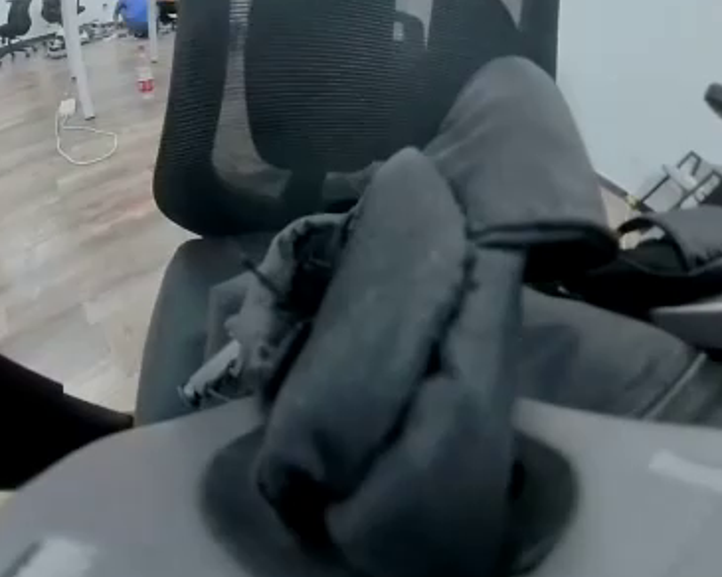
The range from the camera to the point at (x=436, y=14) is 217 mm.
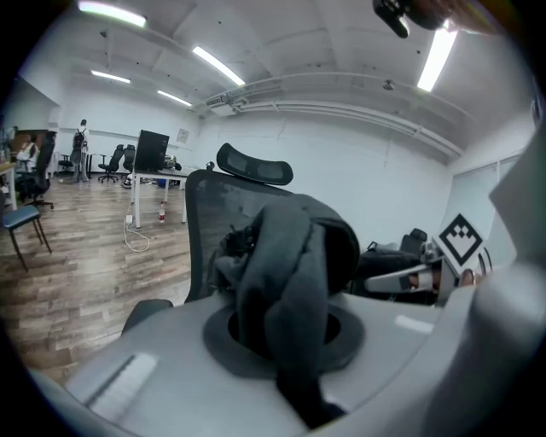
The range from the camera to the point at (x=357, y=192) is 2309 mm.
